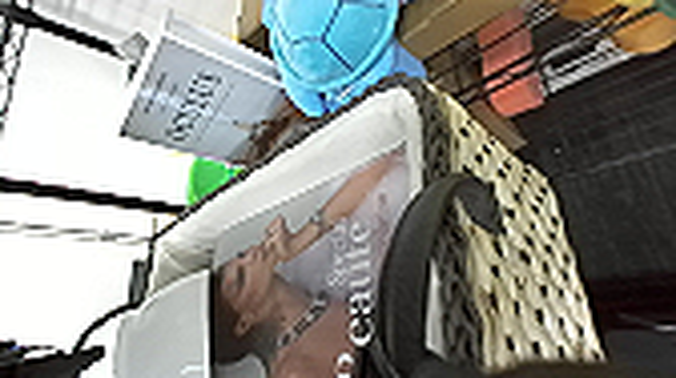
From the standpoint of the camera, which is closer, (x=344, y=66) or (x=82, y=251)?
(x=344, y=66)

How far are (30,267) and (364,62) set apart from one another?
99.65 inches

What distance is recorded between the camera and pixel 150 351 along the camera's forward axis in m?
0.330

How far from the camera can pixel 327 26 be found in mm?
348

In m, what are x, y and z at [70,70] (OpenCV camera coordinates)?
(-0.645, -0.305, 0.872)

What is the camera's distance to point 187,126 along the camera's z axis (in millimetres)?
460

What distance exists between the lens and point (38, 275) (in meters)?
2.073

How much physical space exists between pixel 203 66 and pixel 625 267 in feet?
2.689

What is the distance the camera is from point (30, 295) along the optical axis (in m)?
2.052

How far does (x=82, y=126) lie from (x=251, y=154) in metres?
0.797

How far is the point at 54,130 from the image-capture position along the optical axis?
3.359 ft

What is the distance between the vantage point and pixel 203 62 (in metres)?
0.390

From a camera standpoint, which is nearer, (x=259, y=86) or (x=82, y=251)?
(x=259, y=86)

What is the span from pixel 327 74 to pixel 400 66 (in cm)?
7.6

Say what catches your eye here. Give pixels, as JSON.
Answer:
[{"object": "magazine", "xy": [303, 271]}]

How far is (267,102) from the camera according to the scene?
0.457m

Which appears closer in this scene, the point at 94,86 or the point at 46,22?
the point at 46,22

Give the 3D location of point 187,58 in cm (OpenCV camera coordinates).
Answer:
(-15.3, -14.6, 38.0)
